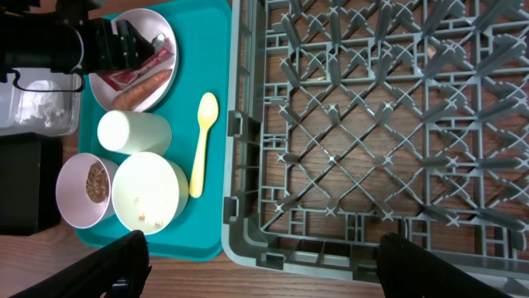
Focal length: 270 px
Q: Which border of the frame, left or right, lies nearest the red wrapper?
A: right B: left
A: B: left
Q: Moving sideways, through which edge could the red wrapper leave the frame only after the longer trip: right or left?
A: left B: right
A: B: right
